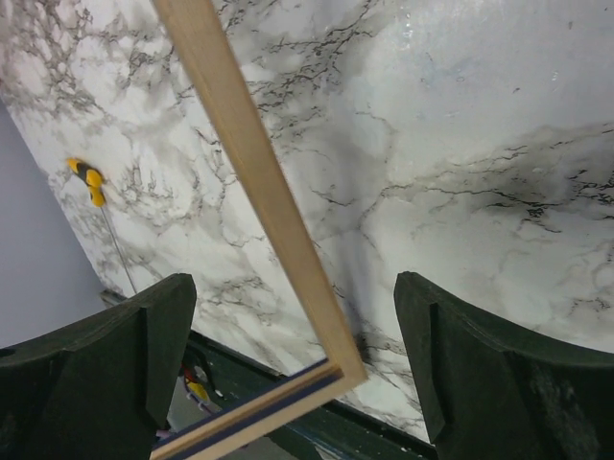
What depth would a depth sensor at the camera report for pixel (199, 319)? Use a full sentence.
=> Pixel (199, 319) lies at roughly 46.4 cm from the camera.
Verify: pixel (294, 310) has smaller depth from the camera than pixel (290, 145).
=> No.
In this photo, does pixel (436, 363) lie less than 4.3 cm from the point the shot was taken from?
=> No.
